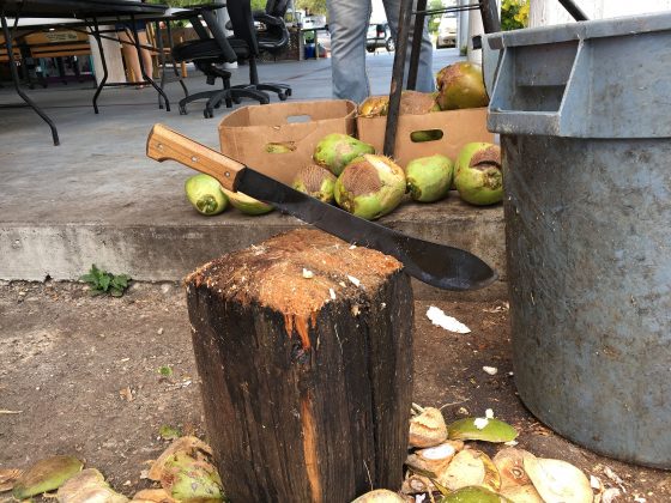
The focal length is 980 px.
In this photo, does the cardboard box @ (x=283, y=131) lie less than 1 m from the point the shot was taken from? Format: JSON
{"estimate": false}
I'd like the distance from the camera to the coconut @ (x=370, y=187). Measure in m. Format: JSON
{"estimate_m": 2.33}
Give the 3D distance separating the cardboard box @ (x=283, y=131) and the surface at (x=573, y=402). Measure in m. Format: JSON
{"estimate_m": 1.10}
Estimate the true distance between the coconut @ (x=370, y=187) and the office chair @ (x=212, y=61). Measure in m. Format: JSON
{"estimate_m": 2.93}
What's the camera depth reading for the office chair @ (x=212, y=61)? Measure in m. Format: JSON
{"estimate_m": 5.04}
